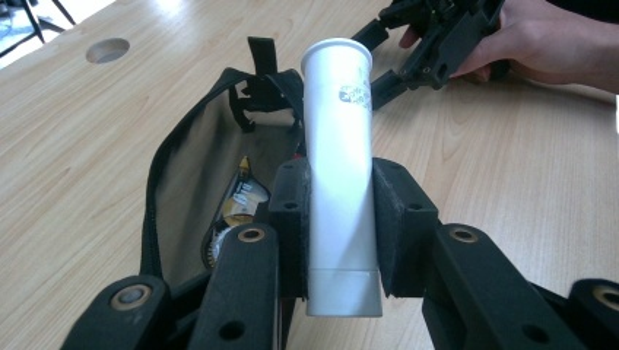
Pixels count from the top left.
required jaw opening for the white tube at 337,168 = 1.9 centimetres
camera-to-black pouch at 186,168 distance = 19.8 centimetres
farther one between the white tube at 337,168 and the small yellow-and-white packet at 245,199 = the small yellow-and-white packet
